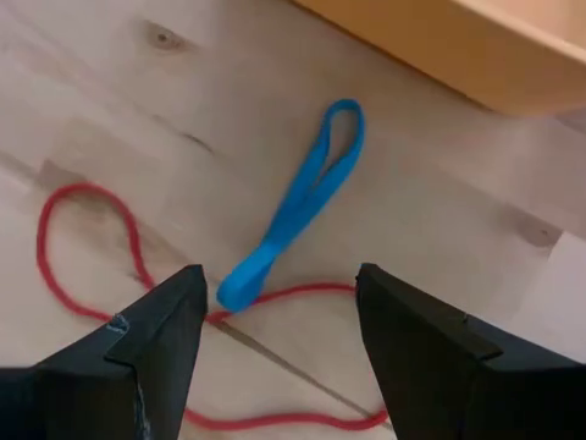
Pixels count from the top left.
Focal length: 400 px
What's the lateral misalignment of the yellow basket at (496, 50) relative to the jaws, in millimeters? Right by 46 millimeters
